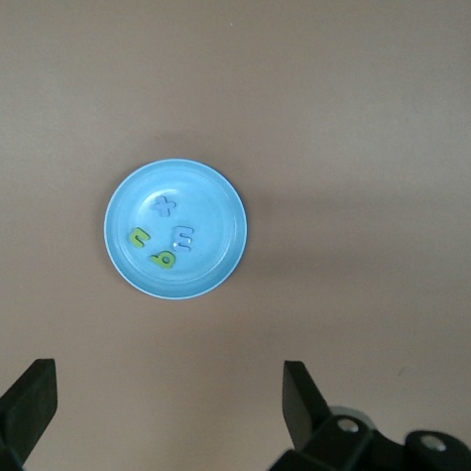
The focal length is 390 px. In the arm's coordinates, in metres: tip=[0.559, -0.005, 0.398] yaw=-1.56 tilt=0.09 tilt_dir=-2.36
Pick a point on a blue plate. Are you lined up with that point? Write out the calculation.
Blue plate: pixel (176, 227)
Where the gripper would land: (169, 238)
Offset right in the picture ≈ 0.009 m
Offset up in the picture ≈ 0.016 m
Picture right, in the arm's axes = (cos(yaw), sin(yaw)) = (cos(-1.56), sin(-1.56)) = (0.011, -1.000)
Picture up, in the arm's axes = (-sin(yaw), cos(yaw)) = (1.000, 0.011)
Move = offset right × picture right + offset up × picture up = 0.009 × (0.011, -1.000) + 0.016 × (1.000, 0.011) = (0.016, -0.009) m
Goal = tip + move = (0.559, -0.005) + (0.016, -0.009) = (0.575, -0.014) m
Length of the move = √(0.016² + (-0.009)²) = 0.018 m
Lined up (within 0.02 m)? 0.018 < 0.02, so yes
